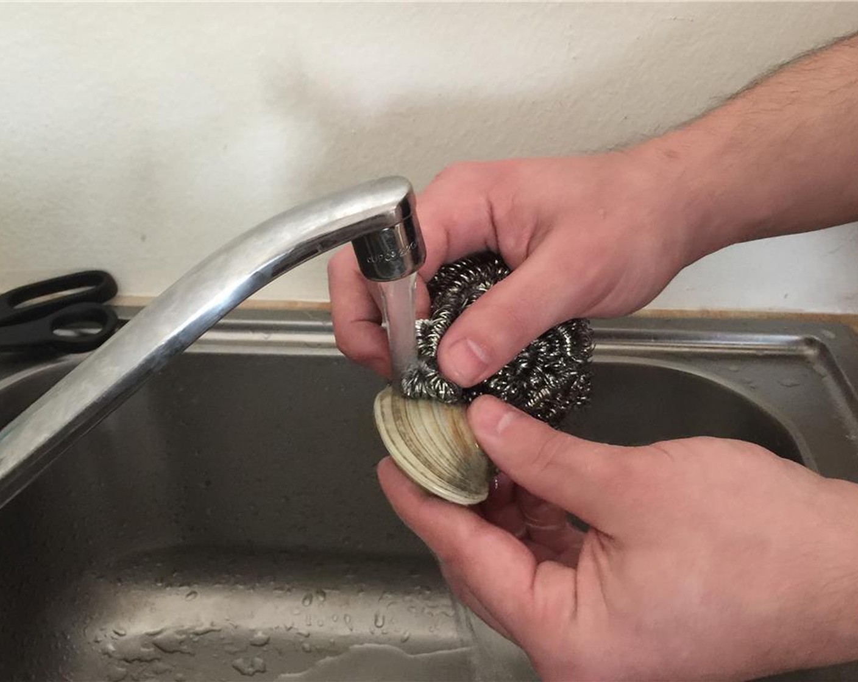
Query: Work out whether the surface at [543, 59] or the clam at pixel [433, 446] is the more distant one.
Result: The surface at [543, 59]
Query: I want to know how far the surface at [577, 394] is from the camera.
Result: ~19 inches
Query: Depth to the surface at [602, 512], please.
Result: ~16 inches
Query: distance the surface at [653, 407] and the clam at pixel [433, 446]
Result: ~7 inches
